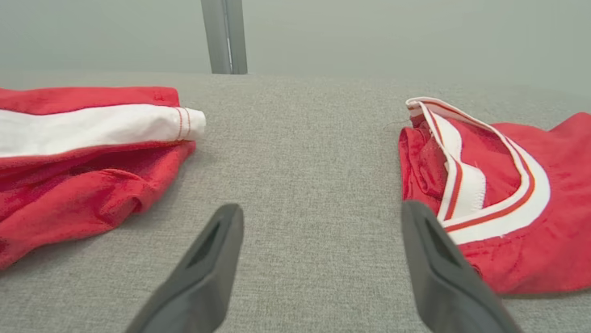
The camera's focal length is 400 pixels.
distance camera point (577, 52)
732 millimeters
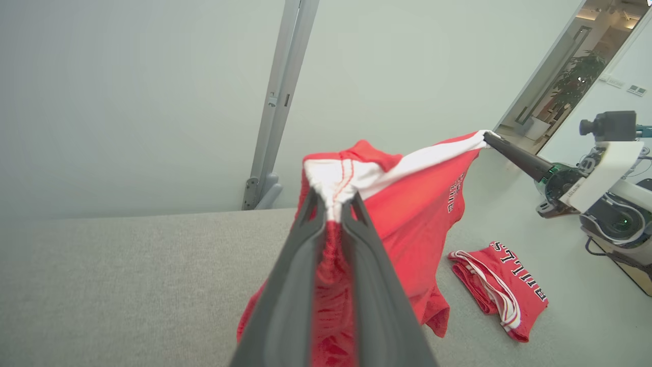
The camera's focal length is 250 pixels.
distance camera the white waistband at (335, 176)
97 millimeters
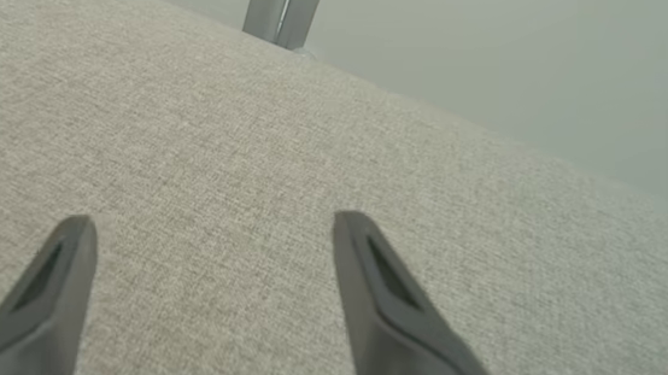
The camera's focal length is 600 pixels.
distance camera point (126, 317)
137 millimeters
